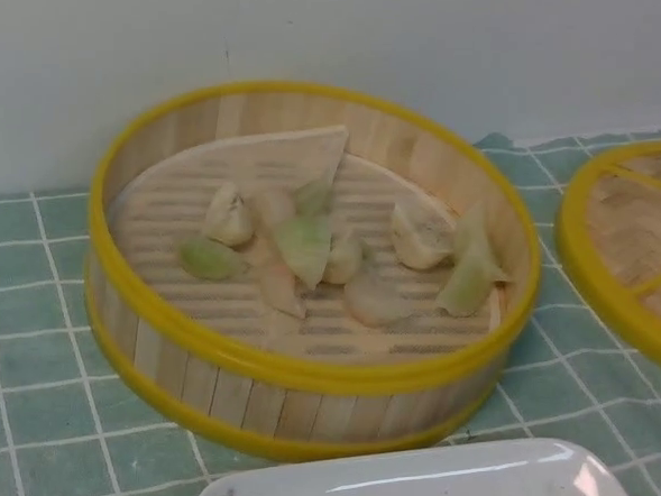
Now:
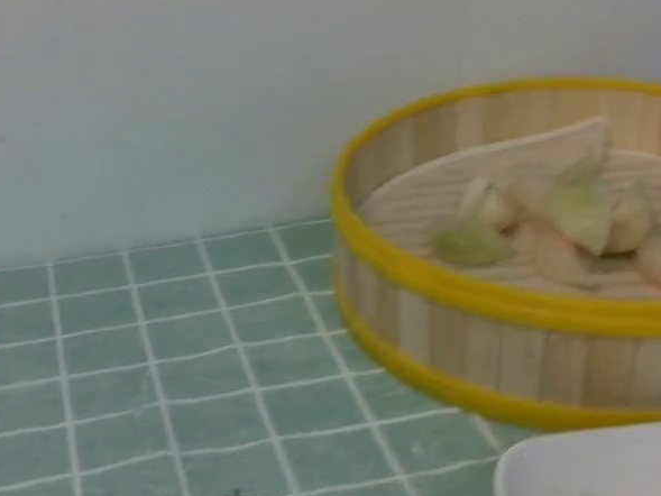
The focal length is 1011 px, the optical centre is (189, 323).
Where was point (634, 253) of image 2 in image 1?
[343, 286]
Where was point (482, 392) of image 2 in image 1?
[198, 415]
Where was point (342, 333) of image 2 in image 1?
[86, 331]
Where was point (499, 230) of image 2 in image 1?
[237, 247]
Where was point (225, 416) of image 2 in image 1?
out of view
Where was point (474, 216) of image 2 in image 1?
[217, 232]
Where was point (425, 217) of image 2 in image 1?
[174, 216]
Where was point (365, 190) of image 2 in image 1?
[127, 177]
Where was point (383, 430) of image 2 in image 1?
[109, 443]
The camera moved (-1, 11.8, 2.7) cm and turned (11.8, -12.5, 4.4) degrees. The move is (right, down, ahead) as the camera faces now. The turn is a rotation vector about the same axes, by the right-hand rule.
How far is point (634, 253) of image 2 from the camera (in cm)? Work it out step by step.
Same point in image 1: (343, 286)
Lens distortion: small
With the camera's turn undone = (343, 286) rotated by (-11.8, 12.5, -4.4) degrees = (589, 479)
Parallax in y = 479 - 253 = 226 px
Pixels from centre = 479 - 323 = 156 px
Depth = (focal length * move down - pixels from centre * move ahead) / parallax = (1011 * 11.8 - 156 * 2.7) / 226 = (11929.8 - 421.2) / 226 = 11508.6 / 226 = 50.9 cm
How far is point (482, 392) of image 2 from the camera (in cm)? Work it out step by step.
Same point in image 1: (198, 415)
Lens distortion: small
With the camera's turn undone = (198, 415) rotated by (-11.8, 12.5, -4.4) degrees = (444, 628)
Parallax in y = 628 - 392 = 236 px
Pixels from centre = 628 - 323 = 305 px
Depth = (focal length * move down - pixels from centre * move ahead) / parallax = (1011 * 11.8 - 305 * 2.7) / 236 = (11929.8 - 823.5) / 236 = 11106.3 / 236 = 47.1 cm
